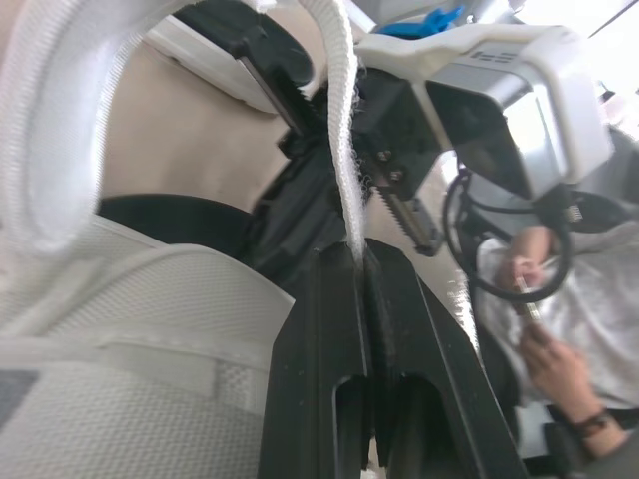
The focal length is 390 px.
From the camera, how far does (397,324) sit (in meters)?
0.063

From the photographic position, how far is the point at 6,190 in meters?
0.071

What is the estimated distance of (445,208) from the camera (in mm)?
279

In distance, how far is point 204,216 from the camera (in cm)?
16.0

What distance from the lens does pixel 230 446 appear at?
66mm

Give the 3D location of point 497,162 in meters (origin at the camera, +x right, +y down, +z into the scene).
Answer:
(0.055, -0.024, 0.123)

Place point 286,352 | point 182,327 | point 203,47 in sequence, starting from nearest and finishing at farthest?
point 286,352 < point 182,327 < point 203,47

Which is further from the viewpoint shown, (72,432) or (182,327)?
(182,327)

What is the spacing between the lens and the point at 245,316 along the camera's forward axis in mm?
98

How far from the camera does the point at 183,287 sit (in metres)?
0.096

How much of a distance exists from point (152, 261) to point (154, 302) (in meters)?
0.015

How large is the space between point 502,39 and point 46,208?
0.127 metres

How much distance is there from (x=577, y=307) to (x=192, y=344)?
3.117 feet

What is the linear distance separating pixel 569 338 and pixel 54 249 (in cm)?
98.9

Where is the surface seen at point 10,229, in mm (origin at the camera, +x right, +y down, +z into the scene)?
(-63, -2, 78)

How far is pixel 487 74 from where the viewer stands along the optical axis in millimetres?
108

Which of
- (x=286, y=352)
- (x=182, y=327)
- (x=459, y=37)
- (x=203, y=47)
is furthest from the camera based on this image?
(x=203, y=47)

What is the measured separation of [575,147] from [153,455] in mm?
127

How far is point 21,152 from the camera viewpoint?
0.227 ft

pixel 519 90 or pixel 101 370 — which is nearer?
pixel 101 370

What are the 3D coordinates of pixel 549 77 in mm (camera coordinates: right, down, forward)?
(59, -42, 102)

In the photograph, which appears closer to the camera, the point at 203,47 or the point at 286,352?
the point at 286,352

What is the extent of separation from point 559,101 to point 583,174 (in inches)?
1.07
